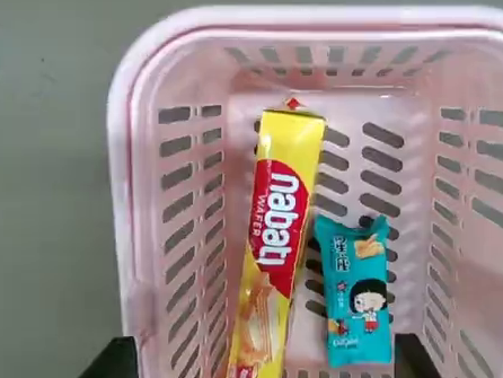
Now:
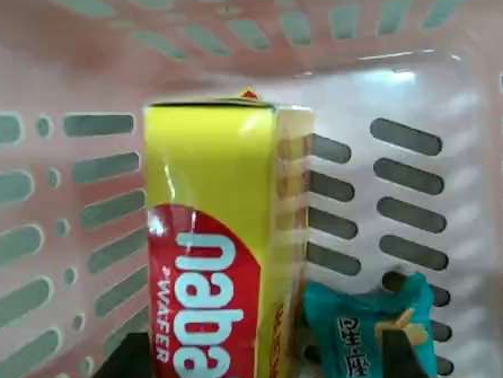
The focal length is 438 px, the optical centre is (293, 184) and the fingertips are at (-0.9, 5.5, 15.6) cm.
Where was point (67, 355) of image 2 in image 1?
[195, 235]
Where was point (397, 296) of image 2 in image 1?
[368, 229]
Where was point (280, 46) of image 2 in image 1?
[318, 75]
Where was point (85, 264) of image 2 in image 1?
[204, 187]
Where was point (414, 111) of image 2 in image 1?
[389, 120]
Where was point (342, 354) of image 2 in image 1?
[334, 257]
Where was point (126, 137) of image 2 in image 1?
[219, 118]
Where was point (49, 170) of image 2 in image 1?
[195, 136]
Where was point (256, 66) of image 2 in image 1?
[299, 82]
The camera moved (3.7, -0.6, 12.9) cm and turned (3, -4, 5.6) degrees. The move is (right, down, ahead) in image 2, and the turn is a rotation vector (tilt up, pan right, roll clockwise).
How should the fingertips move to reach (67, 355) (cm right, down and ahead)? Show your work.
Match in image 1: (195, 235)
Lens distortion: small
Corrected for the turn = (195, 235) rotated by (-3, 4, -5.6) degrees = (232, 265)
Shift in x = 232 - 67 = 165 px
Pixels from centre = 232 - 293 = -61 px
Depth = (focal length * move right - pixels from centre * move ahead) / shift = (438 * 3.7 - (-61) * 12.9) / 165 = (1620.6 - (-786.9)) / 165 = 2407.5 / 165 = 14.6 cm
Right of the camera = (x - centre x) * depth / focal length = (67 - 293) * 14.6 / 438 = -7.5 cm
Down from the camera = (y - centre y) * depth / focal length = (355 - 184) * 14.6 / 438 = 5.7 cm
Offset = (right, down, depth) - fingertips = (-7.5, 5.7, 14.6) - (-0.9, 5.5, 15.6) = (-6.6, 0.2, -1.0) cm
If I closed now, would that point be between the fingertips? no
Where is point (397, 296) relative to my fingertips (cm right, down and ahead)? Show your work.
Match in image 1: (368, 229)
Lens distortion: small
Corrected for the turn = (368, 229) rotated by (-3, 4, -5.6) degrees = (406, 244)
Shift in y = 244 - 296 = -52 px
Pixels from centre = 244 - 184 = 60 px
Depth = (focal length * move down - pixels from centre * move ahead) / shift = (438 * (-0.6) - 60 * 12.9) / (-52) = (-262.8 - 774) / (-52) = -1036.8 / (-52) = 19.9 cm
Right of the camera = (x - centre x) * depth / focal length = (397 - 293) * 19.9 / 438 = 4.7 cm
Down from the camera = (y - centre y) * depth / focal length = (296 - 184) * 19.9 / 438 = 5.1 cm
Offset = (right, down, depth) - fingertips = (4.7, 5.1, 19.9) - (-0.9, 5.5, 15.6) = (5.6, -0.4, 4.3) cm
If I closed now, would that point be between the fingertips? no
